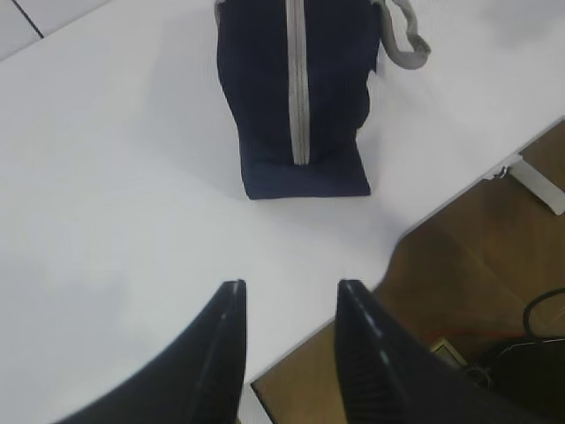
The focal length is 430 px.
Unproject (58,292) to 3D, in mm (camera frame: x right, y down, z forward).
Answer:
(-248, 105, 485)

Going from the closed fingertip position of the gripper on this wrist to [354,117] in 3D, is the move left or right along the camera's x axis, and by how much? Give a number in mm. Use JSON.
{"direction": "right", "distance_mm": 64}

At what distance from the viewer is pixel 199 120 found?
1.849 feet

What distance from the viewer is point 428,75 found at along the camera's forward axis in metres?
0.540

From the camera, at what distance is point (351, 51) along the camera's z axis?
0.373 metres

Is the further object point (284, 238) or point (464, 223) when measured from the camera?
point (464, 223)

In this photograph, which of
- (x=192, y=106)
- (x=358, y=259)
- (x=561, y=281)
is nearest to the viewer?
(x=358, y=259)

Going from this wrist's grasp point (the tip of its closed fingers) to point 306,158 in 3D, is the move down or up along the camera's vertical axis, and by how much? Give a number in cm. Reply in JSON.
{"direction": "up", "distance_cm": 7.2}

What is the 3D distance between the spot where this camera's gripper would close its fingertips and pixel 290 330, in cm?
32.6

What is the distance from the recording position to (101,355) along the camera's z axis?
0.447 metres

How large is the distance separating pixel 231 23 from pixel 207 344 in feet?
0.986

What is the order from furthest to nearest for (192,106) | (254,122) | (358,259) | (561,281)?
(561,281) → (192,106) → (358,259) → (254,122)

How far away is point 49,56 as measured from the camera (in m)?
0.659

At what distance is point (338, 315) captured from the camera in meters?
0.109

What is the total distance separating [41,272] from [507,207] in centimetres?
111.6

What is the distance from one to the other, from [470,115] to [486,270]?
2.419 ft

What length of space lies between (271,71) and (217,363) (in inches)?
11.72

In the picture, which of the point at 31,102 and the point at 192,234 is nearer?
the point at 192,234

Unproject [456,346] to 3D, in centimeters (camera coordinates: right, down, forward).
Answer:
(41.7, 35.6, 104.7)

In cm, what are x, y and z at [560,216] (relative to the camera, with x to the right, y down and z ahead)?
(72.8, 5.0, 115.1)

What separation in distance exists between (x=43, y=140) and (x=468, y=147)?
0.536 m

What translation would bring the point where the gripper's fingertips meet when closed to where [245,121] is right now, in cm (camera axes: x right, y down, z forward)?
(-3.4, -10.2, 25.7)

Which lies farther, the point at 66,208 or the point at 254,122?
the point at 66,208

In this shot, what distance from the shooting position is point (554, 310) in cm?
105.4

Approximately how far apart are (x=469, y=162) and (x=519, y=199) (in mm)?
832

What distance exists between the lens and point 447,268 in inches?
44.57

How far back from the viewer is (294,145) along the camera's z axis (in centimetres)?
39.5
